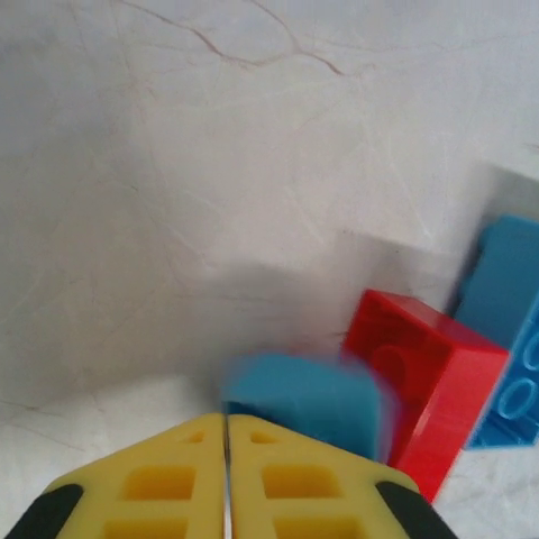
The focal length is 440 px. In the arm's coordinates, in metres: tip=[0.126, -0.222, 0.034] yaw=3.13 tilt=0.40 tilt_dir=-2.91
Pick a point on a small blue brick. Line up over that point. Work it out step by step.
Small blue brick: at (328, 403)
Spot straight below the gripper: (196, 385)
Gap right in the image ≈ 0.020 m
Gap up in the image ≈ 0.008 m, after correcting for the viewing angle (in raw pixels, the point is below the landing spot)
Image right, in the arm's axes = (cos(yaw), sin(yaw)) = (cos(3.13), sin(3.13)) = (-1.000, 0.012)
Image up, in the arm's axes = (-sin(yaw), cos(yaw)) = (-0.012, -1.000)
Move = gap right × image right + gap up × image up = 0.020 × (-1.000, 0.012) + 0.008 × (-0.012, -1.000) = (-0.020, -0.008) m
Goal = tip + move = (0.126, -0.222) + (-0.020, -0.008) = (0.106, -0.230) m
Distance to move = √((-0.020)² + (-0.008)²) = 0.022 m
Lined up already (within 0.02 m)? 0.022 ≥ 0.02, so no
